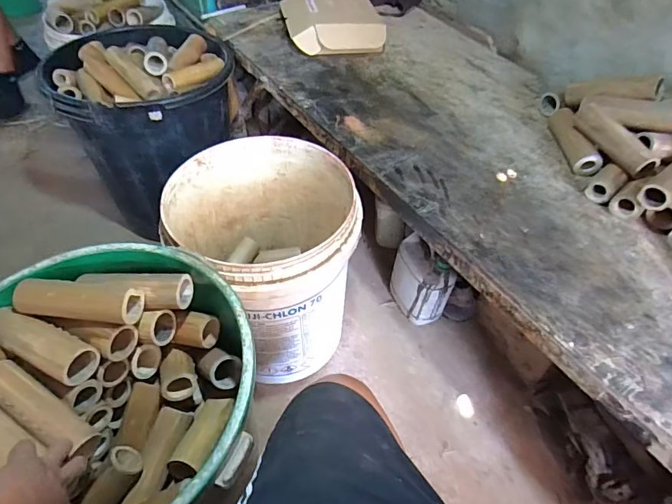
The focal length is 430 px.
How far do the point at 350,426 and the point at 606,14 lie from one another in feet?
3.64

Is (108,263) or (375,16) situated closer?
(108,263)

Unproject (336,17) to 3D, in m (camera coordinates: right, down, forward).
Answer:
(-0.001, -0.656, 1.177)

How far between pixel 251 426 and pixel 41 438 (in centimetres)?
58.7

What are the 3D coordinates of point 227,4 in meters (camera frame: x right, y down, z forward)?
(-0.345, -0.789, 1.337)

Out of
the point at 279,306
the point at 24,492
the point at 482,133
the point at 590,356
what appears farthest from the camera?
the point at 482,133

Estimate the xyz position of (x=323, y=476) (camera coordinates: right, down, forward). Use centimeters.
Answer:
(-1.4, 25.1, 48.7)

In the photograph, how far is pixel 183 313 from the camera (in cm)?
73.5

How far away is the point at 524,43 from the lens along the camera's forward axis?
3.876 feet

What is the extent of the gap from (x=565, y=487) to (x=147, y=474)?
0.89m

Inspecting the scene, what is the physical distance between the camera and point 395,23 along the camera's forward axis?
135.5cm

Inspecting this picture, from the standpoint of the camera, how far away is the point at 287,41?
1217mm

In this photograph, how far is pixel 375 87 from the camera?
1.09 metres

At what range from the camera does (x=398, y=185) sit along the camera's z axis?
0.84 m

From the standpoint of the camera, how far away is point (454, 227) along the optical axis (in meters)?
0.77

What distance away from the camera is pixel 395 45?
1.23 m

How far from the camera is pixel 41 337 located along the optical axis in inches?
24.28

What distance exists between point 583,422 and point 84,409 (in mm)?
990

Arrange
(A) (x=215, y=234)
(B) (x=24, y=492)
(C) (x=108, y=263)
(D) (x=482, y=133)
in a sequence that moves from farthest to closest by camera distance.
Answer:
(A) (x=215, y=234), (D) (x=482, y=133), (C) (x=108, y=263), (B) (x=24, y=492)

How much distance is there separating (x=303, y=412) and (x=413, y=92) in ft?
2.66

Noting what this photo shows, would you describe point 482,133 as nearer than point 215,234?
Yes

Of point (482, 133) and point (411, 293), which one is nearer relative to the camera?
point (482, 133)

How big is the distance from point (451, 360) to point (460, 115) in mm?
649
